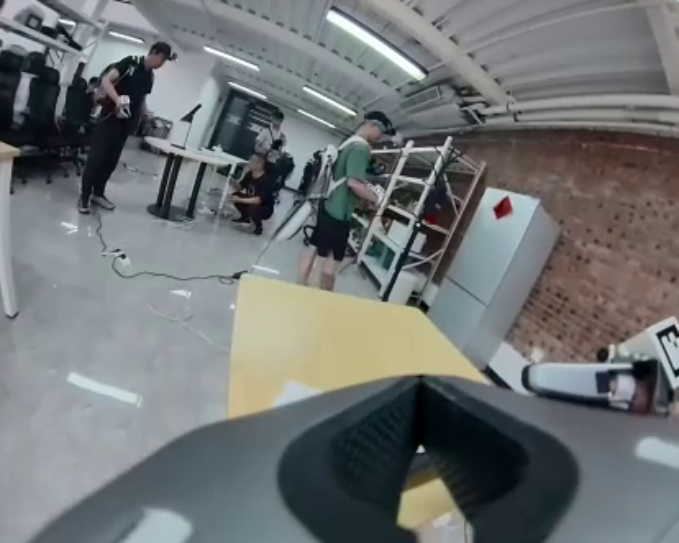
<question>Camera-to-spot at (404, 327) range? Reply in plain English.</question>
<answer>About 71.5 centimetres.</answer>
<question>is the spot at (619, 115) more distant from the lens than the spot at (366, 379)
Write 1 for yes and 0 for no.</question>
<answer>1</answer>
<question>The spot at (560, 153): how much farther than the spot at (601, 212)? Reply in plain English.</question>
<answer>Depth difference is 38.6 centimetres.</answer>
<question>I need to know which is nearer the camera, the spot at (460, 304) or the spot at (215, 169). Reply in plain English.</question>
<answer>Pretty sure it's the spot at (460, 304).</answer>
